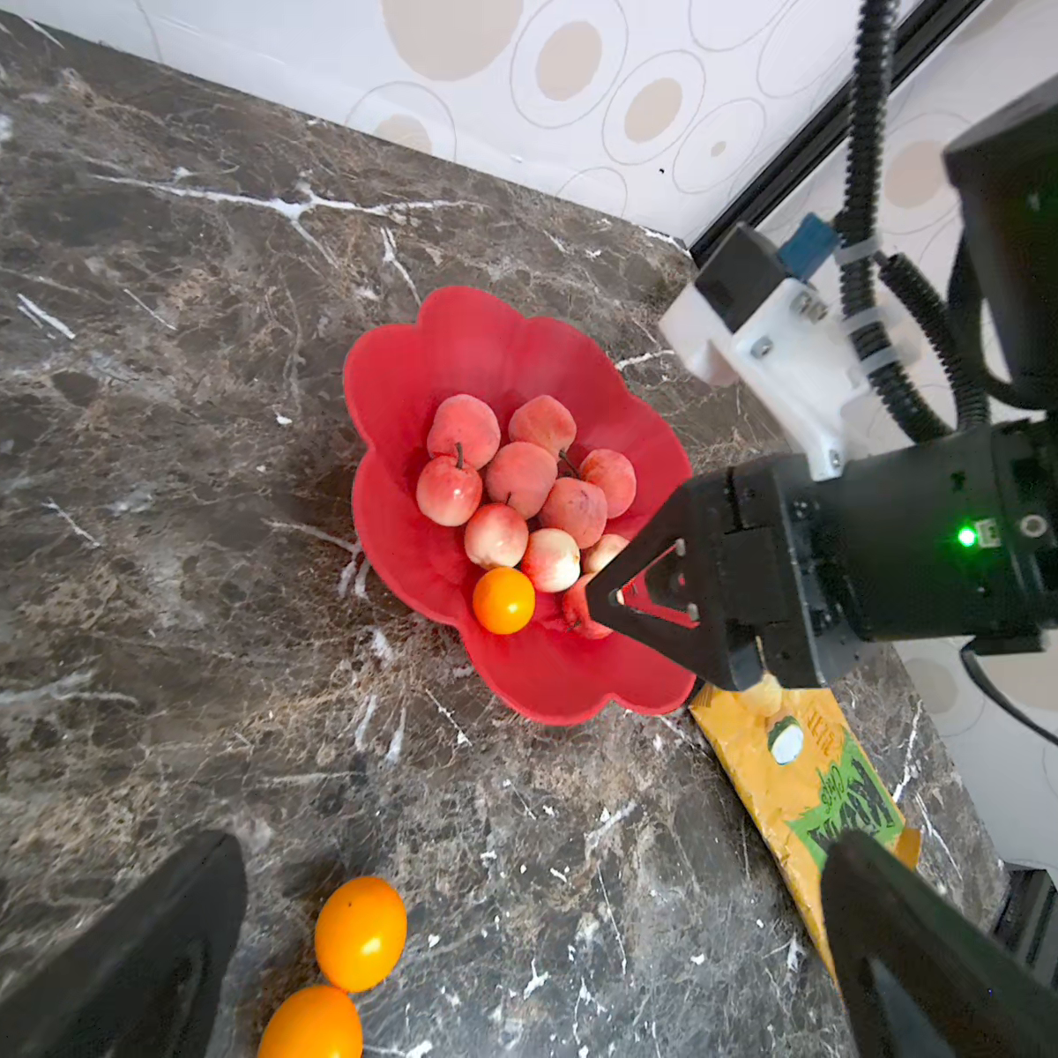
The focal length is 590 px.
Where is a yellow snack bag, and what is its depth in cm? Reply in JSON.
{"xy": [788, 751], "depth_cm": 39.6}
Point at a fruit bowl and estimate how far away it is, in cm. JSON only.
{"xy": [495, 354], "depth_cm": 38.1}
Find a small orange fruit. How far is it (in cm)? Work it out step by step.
Pixel: (359, 927)
Edge pixels: (320, 915), (401, 952)
Apparent span = sqrt((401 - 320)^2 + (952 - 915)^2) = 89 px
Actual span ≈ 3.2 cm
Distance from the camera = focal length * actual span / apparent span = 590 * 3.2 / 89 = 21.2 cm
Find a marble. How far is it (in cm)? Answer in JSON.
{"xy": [54, 641], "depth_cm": 21.9}
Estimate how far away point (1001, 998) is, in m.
0.06
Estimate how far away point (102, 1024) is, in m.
0.07
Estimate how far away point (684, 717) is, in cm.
38.8
